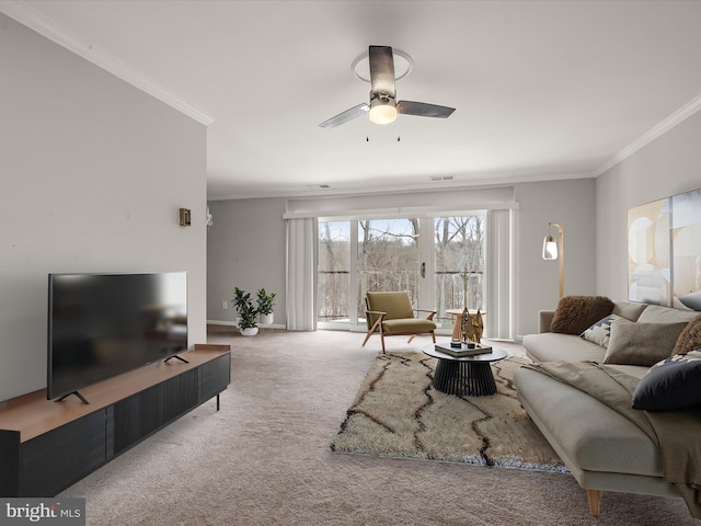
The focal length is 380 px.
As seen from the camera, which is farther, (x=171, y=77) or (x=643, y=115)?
(x=643, y=115)

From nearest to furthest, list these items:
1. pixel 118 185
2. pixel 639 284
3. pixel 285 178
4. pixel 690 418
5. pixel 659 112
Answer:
pixel 690 418, pixel 118 185, pixel 659 112, pixel 639 284, pixel 285 178

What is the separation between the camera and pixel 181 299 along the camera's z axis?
291 centimetres

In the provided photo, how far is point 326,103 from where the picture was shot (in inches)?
120

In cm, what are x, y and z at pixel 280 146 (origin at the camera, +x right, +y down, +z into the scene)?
(-77, -129, 416)

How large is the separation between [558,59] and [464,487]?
263 cm

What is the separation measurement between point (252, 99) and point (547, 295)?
4.76 meters

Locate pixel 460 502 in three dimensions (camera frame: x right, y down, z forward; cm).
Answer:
(56, 121, 190)

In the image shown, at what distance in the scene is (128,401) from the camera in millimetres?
2125

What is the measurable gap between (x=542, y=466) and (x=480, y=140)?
10.1 feet

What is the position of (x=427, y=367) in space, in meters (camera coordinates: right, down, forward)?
(0.85, 1.16, 4.18)

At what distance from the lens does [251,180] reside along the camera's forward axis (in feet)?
19.3

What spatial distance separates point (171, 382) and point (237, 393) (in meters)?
1.06

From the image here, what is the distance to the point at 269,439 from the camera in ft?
8.42

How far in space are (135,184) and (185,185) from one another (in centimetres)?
54

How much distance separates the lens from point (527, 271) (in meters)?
5.57

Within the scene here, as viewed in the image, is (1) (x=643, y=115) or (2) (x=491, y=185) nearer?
(1) (x=643, y=115)

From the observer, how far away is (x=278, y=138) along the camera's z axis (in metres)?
3.91

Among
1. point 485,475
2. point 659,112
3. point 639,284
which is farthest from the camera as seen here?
point 639,284

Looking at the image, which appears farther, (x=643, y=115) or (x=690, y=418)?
(x=643, y=115)

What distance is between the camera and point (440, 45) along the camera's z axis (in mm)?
2252

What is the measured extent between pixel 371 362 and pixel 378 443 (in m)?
2.05

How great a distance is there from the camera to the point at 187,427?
9.04ft
